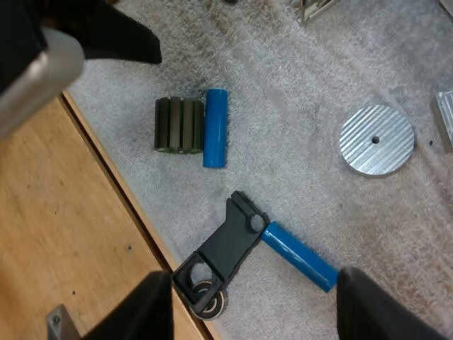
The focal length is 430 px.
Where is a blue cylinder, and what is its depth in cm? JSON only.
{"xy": [298, 254], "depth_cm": 32.4}
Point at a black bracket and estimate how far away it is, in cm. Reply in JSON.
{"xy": [228, 246], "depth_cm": 34.4}
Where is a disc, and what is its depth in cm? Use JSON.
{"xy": [378, 136], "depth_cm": 30.2}
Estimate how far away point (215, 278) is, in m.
0.341
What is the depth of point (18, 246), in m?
0.417
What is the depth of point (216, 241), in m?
0.347
